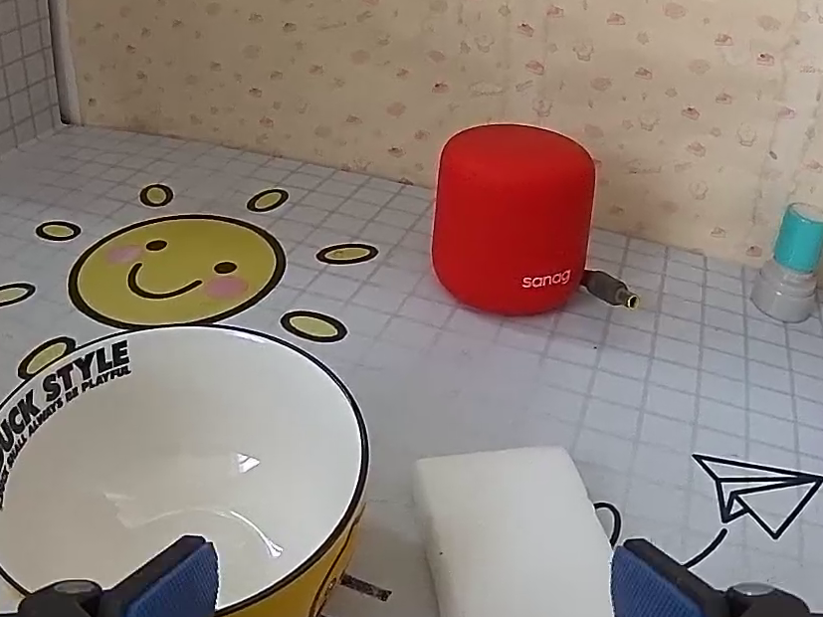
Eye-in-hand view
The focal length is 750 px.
### Please say whether the small teal-capped bottle appears left or right of the white sponge block @ (532, 579) in the photo.
right

### In terms of width, is the red cylindrical speaker smaller than 13 cm? Answer yes or no.
Yes.

### If the red cylindrical speaker were picked up and set down at the small teal-capped bottle, which way would it have moved across the image: left or right?
right

### Which way, up or down in the image, would the white sponge block @ (532, 579) have to slide to end up at the red cylindrical speaker?
up

### For the small teal-capped bottle to reach the white sponge block @ (532, 579), which vertical direction in the image does it need to move?
down

### Which way does the small teal-capped bottle need to move relative to the camera to reach the white sponge block @ (532, 579), farther or closer?
closer

